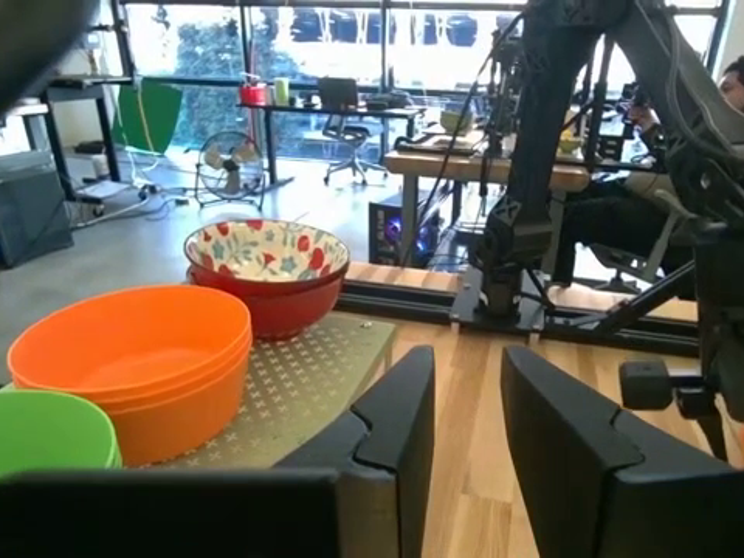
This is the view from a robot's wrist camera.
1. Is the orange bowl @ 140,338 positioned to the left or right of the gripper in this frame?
left
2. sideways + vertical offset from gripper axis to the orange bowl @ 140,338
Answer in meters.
left by 0.194, down by 0.087
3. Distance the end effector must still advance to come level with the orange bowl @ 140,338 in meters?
0.193
